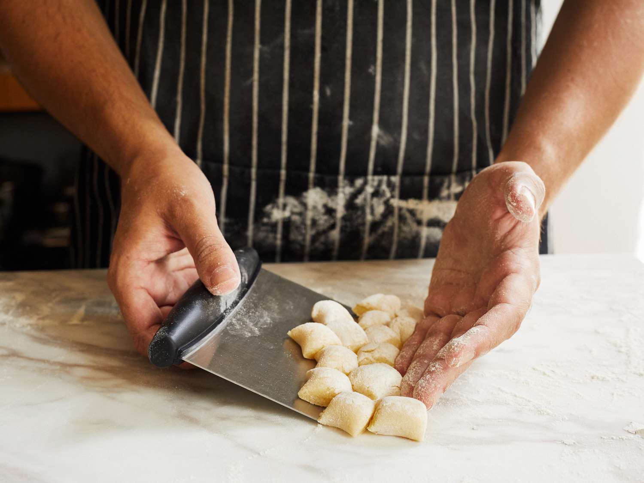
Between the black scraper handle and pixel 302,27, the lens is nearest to the black scraper handle.
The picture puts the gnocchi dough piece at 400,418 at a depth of 57.8 cm.
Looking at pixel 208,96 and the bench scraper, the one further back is pixel 208,96.
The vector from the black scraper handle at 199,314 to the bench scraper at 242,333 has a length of 3.7 cm.
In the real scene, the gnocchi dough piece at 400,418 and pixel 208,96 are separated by 40.2 cm, point to point.
